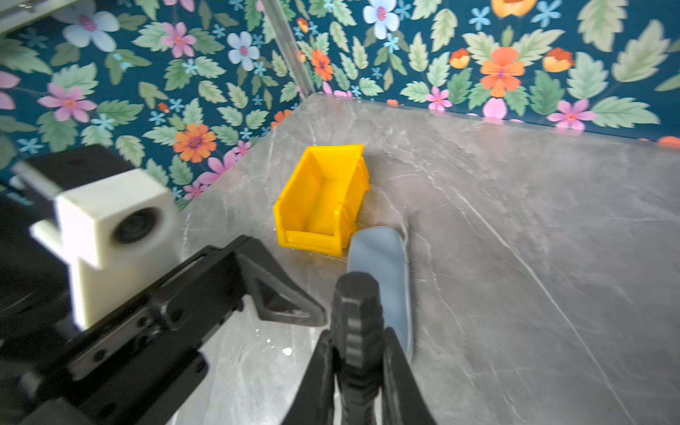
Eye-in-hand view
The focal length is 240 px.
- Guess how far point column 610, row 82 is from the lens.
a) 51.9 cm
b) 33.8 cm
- b
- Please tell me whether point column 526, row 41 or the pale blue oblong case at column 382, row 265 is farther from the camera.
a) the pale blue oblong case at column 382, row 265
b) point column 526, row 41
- b
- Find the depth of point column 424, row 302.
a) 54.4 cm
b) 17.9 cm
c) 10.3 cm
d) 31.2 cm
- d
